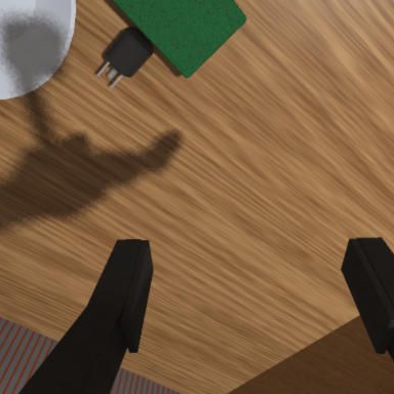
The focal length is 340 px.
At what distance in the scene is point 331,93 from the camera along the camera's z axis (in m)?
0.28

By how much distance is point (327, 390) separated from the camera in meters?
2.23

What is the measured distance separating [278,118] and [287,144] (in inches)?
1.05

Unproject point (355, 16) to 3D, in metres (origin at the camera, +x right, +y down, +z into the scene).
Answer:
(0.117, -0.133, 0.250)

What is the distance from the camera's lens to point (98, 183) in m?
0.34

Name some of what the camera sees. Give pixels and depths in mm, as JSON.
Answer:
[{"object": "charger", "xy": [127, 53], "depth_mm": 245}]

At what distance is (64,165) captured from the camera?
33.2 centimetres

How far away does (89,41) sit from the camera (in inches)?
10.57

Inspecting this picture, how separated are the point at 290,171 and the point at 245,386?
230.6cm

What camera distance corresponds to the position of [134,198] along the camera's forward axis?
34.9 centimetres

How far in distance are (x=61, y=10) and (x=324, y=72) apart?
20.2 cm

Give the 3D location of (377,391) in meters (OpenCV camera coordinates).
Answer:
(1.174, 1.267, 2.210)

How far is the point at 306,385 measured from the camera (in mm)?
2202

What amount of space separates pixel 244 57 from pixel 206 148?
84mm

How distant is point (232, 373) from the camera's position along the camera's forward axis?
52.1 cm
